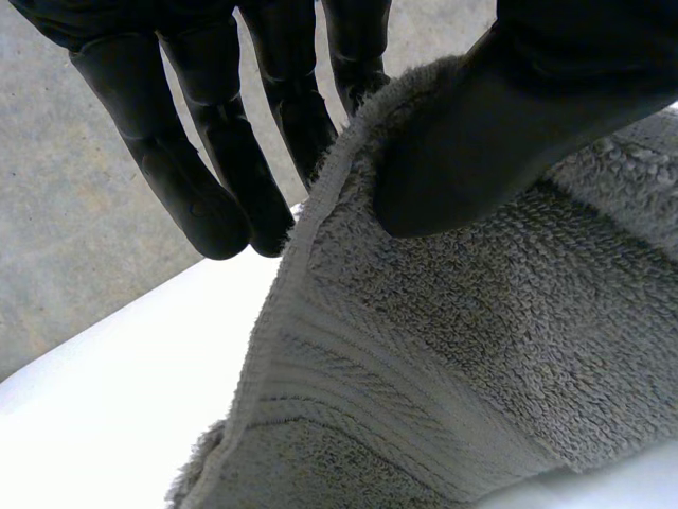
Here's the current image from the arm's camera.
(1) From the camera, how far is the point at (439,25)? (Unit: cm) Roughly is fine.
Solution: That's 71 centimeters.
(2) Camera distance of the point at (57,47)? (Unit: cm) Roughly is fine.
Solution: Depth: 51 centimeters.
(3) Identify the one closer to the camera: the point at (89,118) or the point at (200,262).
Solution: The point at (89,118) is closer.
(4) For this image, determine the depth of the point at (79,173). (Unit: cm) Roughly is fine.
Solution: Maybe 55 centimeters.
